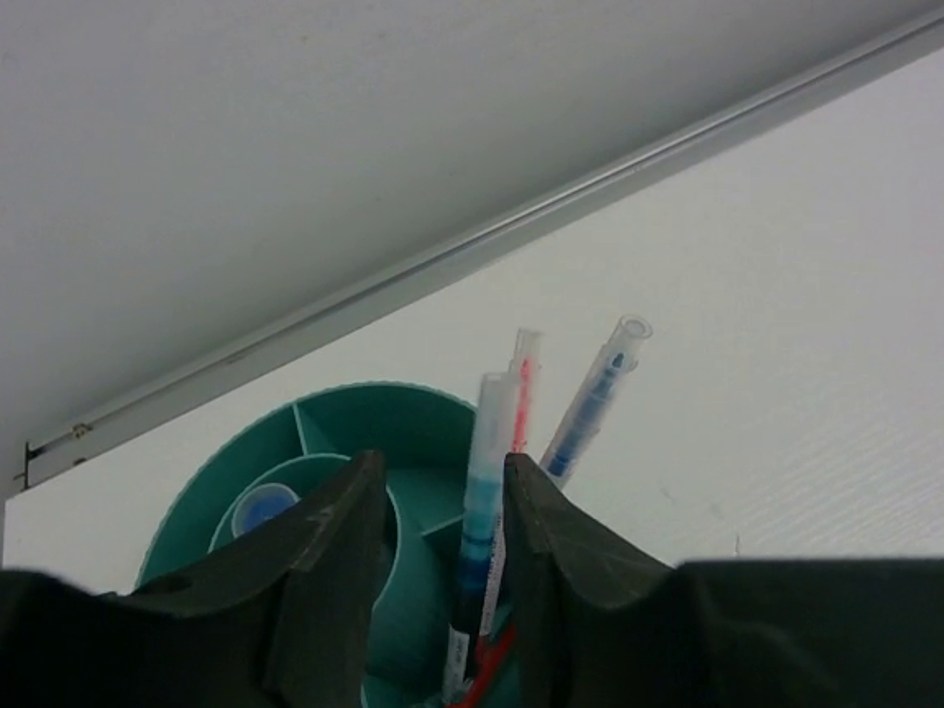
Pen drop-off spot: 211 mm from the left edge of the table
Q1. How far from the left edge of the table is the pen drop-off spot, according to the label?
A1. The label puts the pen drop-off spot 211 mm from the left edge of the table.

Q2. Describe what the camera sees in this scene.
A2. A round green holder with divided compartments stands on a white surface, with several pens that have clear ends in it. Two dark gripper fingers reach in from the bottom of the view, on either side of one of the pens. Behind the holder there is a plain grey-white wall or panel with a strip along its lower edge.

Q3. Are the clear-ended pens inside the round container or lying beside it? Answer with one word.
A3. Inside

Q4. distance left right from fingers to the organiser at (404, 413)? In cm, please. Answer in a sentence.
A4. It's 2cm left.

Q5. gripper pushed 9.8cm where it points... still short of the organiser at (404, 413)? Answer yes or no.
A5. no

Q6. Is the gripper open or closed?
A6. The gripper is open, with a gap between its two dark fingers.

